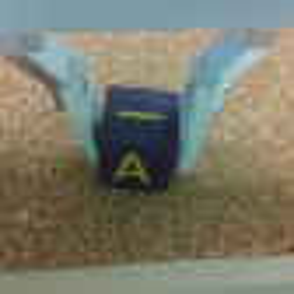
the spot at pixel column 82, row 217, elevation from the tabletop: 0 millimeters
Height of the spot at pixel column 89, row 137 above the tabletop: 25 millimeters
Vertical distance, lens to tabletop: 156 millimeters
